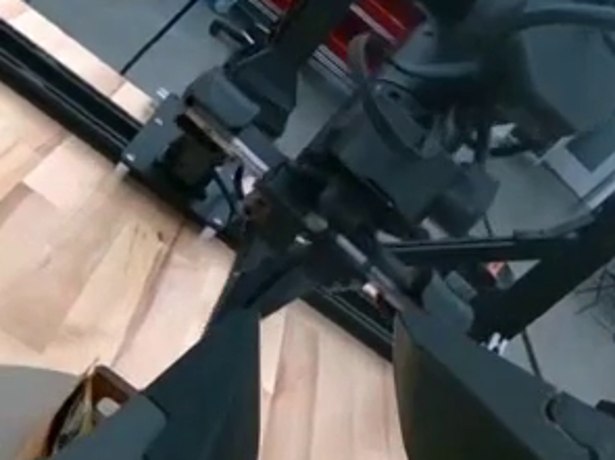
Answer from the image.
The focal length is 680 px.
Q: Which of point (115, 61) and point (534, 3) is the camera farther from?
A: point (115, 61)
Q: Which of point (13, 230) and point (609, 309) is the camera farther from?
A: point (609, 309)
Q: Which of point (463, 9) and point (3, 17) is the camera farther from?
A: point (3, 17)
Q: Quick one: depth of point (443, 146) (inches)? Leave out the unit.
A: 12.8
